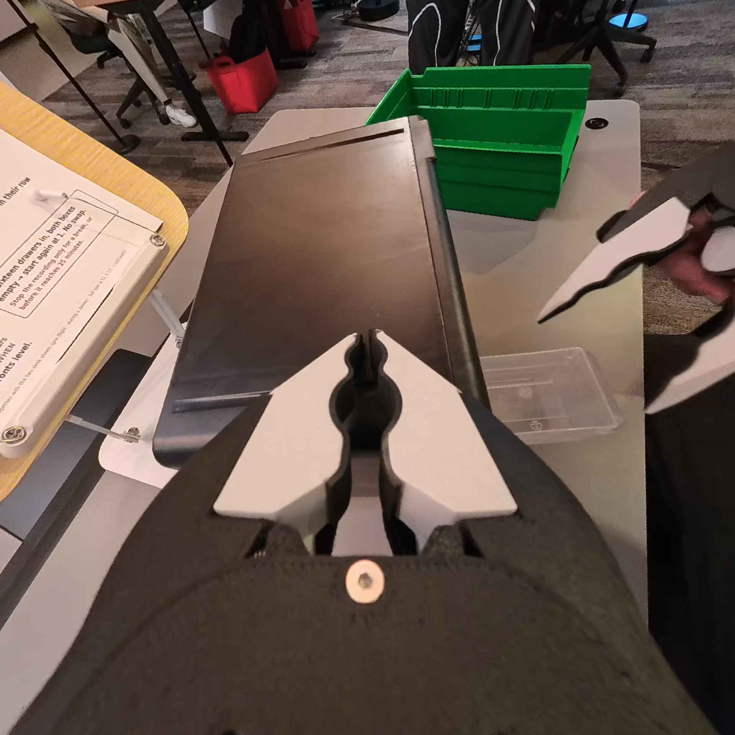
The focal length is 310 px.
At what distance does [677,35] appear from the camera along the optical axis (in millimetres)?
1852

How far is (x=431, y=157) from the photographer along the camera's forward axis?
213 mm

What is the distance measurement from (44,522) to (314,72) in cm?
330.0

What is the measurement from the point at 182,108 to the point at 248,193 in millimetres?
3406

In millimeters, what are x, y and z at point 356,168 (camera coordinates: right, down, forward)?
(-8, -144, 222)

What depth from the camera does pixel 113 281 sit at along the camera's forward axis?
275 millimetres

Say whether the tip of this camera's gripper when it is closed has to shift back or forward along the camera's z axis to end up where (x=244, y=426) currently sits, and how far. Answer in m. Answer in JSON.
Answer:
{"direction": "back", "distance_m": 0.068}

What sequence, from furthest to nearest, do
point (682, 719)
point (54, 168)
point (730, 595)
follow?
point (54, 168) > point (730, 595) > point (682, 719)

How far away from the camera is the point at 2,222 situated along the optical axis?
0.245 meters

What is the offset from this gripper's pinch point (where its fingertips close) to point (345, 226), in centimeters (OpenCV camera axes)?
(-1.4, -7.4, 4.4)

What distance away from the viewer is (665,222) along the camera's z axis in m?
0.191

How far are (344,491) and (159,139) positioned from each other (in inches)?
130.11

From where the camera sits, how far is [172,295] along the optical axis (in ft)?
1.695

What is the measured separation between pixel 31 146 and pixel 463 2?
1.588 metres

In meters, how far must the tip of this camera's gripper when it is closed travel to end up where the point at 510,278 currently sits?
0.345

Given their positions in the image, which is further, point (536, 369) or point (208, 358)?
point (536, 369)

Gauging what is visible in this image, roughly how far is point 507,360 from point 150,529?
0.350 m

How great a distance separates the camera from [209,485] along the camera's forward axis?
0.068 meters

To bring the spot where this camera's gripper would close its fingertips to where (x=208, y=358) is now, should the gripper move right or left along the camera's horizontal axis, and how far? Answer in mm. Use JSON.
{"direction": "left", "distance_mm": 87}

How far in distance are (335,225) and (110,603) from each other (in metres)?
0.198

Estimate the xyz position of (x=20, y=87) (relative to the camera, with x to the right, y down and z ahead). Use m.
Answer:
(-3.618, -2.920, 3.212)

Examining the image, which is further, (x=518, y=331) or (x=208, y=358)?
(x=518, y=331)

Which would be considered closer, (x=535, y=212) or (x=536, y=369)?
(x=536, y=369)

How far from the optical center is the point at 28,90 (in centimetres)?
323.6

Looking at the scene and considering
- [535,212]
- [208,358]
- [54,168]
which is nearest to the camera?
[208,358]

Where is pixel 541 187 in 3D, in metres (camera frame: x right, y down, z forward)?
(0.230, -0.238, 0.406)

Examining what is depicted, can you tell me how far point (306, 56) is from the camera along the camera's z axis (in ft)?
8.597
